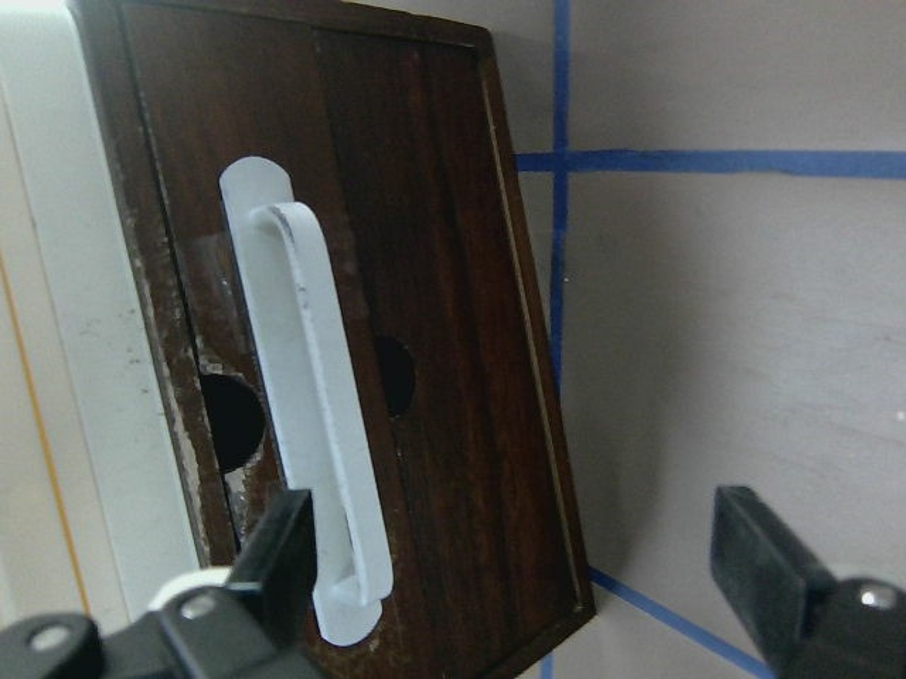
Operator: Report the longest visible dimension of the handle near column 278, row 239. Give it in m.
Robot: 0.21 metres
